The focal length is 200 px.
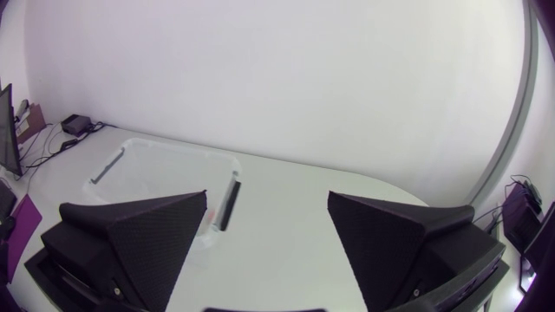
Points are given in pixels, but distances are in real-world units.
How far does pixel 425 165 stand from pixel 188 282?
0.834 metres

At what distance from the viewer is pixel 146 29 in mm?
475

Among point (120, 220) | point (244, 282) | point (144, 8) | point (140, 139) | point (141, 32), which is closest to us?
point (120, 220)

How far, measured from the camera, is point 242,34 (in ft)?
1.531

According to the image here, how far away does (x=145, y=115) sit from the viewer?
671 millimetres

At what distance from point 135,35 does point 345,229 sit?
0.773m

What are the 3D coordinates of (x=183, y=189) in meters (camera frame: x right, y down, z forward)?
(-0.201, 0.101, 0.421)

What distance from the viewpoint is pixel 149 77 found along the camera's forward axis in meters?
0.575

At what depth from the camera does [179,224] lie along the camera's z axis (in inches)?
2.84

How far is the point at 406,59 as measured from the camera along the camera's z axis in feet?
1.364

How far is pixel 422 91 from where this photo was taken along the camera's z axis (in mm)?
451

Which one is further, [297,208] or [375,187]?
[375,187]

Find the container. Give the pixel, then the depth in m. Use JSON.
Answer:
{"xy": [155, 178], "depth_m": 0.417}

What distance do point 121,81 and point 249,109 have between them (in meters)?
0.553

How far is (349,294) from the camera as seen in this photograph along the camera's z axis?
0.300 meters

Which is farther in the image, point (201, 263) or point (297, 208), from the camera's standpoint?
point (297, 208)

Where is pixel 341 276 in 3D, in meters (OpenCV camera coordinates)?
(0.155, 0.281, 0.339)

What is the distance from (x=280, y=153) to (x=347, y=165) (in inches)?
9.28
